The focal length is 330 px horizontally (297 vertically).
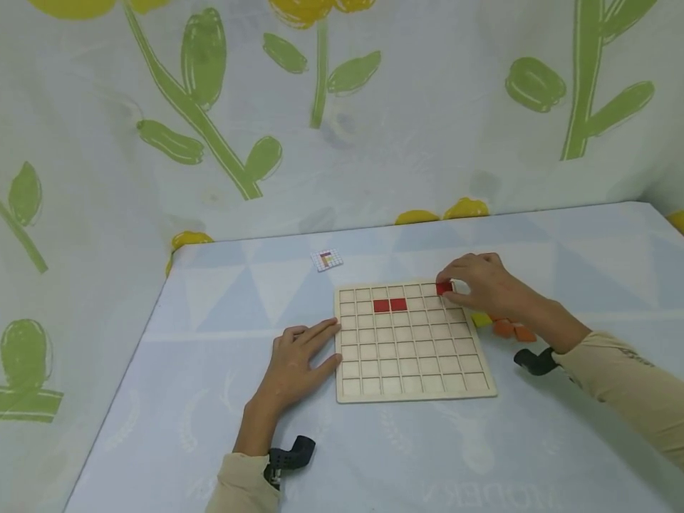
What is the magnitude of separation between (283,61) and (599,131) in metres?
0.537

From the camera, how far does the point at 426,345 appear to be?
529mm

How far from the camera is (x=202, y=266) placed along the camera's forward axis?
0.712 m

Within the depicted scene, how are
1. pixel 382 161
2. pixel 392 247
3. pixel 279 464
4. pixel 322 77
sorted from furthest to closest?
pixel 392 247
pixel 382 161
pixel 322 77
pixel 279 464

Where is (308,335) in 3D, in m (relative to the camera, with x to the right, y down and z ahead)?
(-0.055, 0.142, 0.541)

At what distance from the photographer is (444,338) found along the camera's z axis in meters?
0.534

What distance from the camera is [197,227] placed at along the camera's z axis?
2.382 ft

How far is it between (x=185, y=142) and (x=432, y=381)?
0.594 m

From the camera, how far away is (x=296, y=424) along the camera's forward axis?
0.470m

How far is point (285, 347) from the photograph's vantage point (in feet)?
1.680

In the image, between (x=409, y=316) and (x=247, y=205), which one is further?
(x=247, y=205)

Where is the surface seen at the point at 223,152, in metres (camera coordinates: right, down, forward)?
(-0.216, -0.211, 0.596)

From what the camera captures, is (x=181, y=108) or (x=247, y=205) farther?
(x=247, y=205)

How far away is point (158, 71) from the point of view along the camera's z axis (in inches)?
19.02

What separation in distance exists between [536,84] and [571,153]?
0.171 m

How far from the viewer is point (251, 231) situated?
0.739 m

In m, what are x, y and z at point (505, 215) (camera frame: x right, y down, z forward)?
(0.324, -0.090, 0.687)

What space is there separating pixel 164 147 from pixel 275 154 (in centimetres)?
19.7

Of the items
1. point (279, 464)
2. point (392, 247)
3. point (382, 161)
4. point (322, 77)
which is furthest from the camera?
point (392, 247)

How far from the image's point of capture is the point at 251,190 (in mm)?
659

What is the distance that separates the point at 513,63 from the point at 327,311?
510mm

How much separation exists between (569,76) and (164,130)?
2.117ft
